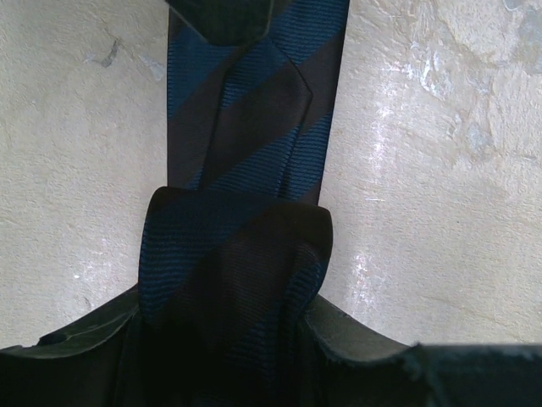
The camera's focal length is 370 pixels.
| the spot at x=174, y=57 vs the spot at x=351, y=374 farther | spot at x=174, y=57 |
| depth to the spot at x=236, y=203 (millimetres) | 110 |
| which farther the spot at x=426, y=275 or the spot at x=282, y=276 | spot at x=426, y=275 |
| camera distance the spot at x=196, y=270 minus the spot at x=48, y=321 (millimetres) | -54 |
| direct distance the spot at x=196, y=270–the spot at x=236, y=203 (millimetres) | 24 |
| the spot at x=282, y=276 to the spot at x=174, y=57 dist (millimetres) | 97 |
